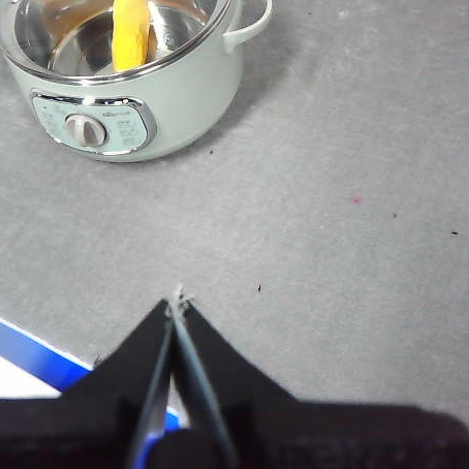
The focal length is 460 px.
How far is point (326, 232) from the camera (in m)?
0.447
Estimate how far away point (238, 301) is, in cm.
42.9
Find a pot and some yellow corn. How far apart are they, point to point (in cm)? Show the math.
Pot: at (139, 113), depth ≈ 42.7 cm
Yellow corn: at (130, 4), depth ≈ 51.8 cm
Offset in the image plane ≈ 14.2 cm
Depth offset = 51.8 - 42.7 = 9.1 cm
Total distance = sqrt(offset in the image plane^2 + depth offset^2) = sqrt(14.2^2 + 9.1^2) = 16.9 cm
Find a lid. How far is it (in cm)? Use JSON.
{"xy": [52, 24], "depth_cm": 52.4}
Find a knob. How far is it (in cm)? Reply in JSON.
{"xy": [89, 132], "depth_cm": 44.0}
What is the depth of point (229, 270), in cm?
44.3
